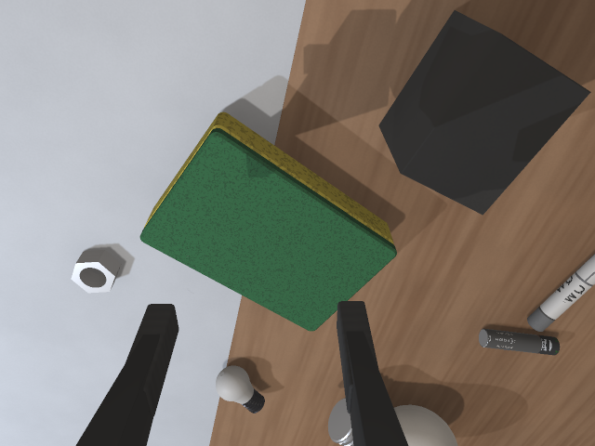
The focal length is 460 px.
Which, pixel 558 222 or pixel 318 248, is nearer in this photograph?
pixel 318 248

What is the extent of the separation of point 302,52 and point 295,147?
40 millimetres

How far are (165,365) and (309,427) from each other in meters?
0.229

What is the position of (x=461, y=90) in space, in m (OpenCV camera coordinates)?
(0.051, -0.041, 0.143)

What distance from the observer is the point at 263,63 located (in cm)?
18.3

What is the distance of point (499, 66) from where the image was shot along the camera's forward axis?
139 mm

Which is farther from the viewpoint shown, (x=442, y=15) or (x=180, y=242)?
(x=180, y=242)

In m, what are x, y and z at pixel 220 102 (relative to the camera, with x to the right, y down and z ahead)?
(-0.032, -0.050, 0.191)

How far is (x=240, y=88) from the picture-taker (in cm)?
18.8

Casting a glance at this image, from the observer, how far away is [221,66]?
0.183 meters

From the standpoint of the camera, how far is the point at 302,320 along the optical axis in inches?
8.82

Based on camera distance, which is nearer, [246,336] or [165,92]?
[165,92]

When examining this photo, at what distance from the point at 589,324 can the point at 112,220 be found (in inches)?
10.57

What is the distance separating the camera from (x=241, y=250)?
20.1 cm

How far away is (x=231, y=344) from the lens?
0.270 meters

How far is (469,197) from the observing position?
0.536ft

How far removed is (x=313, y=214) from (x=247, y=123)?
4.8cm
